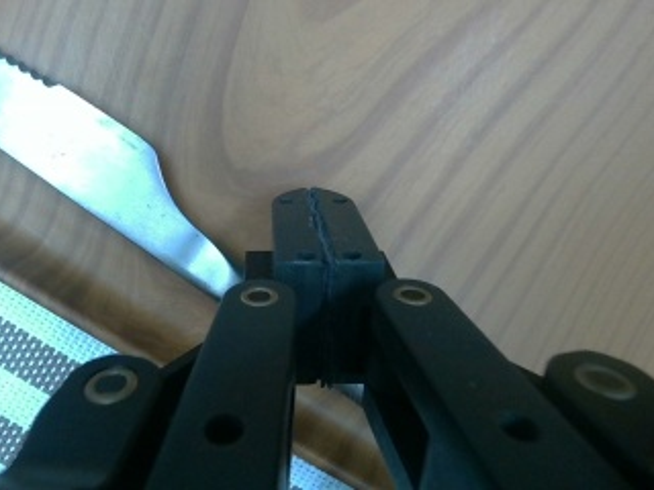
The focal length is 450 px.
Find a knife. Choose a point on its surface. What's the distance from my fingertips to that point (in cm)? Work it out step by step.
Where the fingertips would meet: pixel (317, 253), depth ≈ 11.2 cm
Knife: pixel (68, 131), depth ≈ 10.5 cm
Ahead = object depth − fingertip depth = 10.5 − 11.2 = -0.7 cm
Right of the fingertips ≈ -5.9 cm
Down from the fingertips ≈ -2.9 cm
Distance = √(ahead² + right² + down²) = √((-0.7)² + (-5.9)² + (-2.9)²) = 6.6 cm
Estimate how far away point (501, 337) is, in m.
0.117
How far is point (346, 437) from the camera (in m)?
0.115
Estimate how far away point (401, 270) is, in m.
0.114
